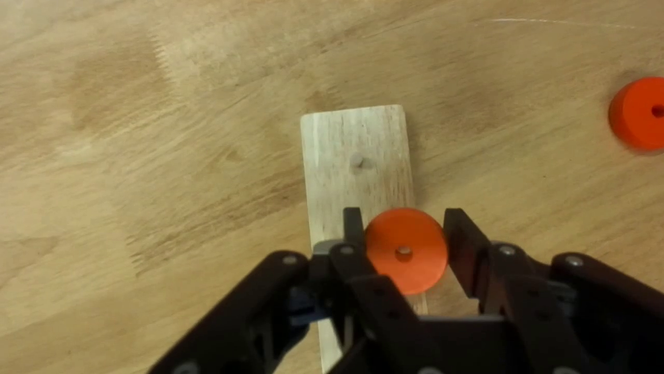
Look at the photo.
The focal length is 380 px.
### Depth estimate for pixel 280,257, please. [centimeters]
Approximately 11.8 cm.

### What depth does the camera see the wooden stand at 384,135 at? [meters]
Depth: 0.192 m.

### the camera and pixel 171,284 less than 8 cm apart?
No

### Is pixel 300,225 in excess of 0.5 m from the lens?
No

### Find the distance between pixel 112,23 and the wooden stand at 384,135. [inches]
The distance is about 6.5 in.

